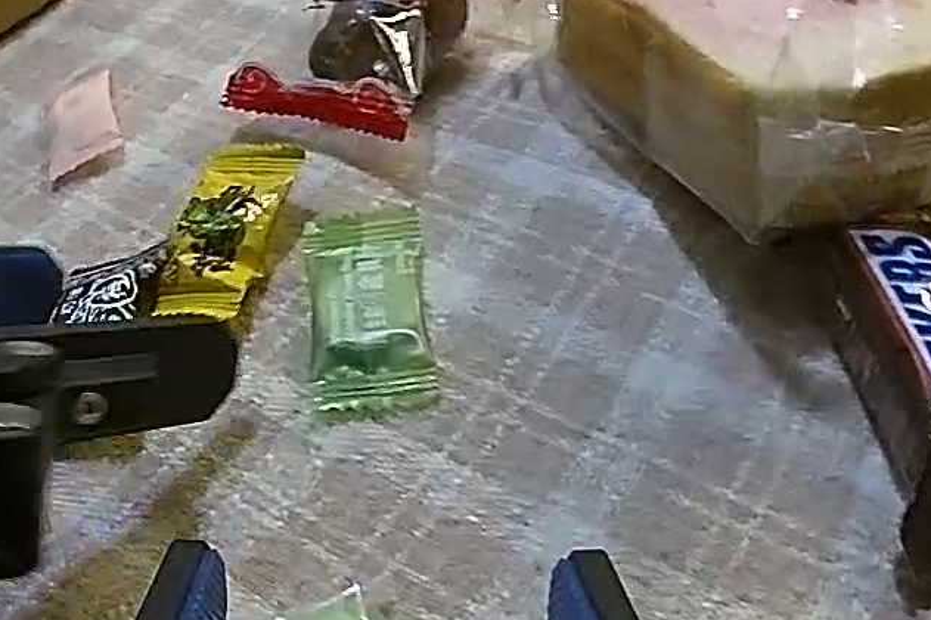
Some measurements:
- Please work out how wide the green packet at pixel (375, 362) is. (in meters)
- 0.022 m
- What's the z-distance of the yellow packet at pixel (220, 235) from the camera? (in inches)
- 7.5 in
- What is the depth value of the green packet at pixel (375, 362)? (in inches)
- 6.8 in
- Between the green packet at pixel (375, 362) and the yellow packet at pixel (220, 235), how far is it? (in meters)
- 0.046 m
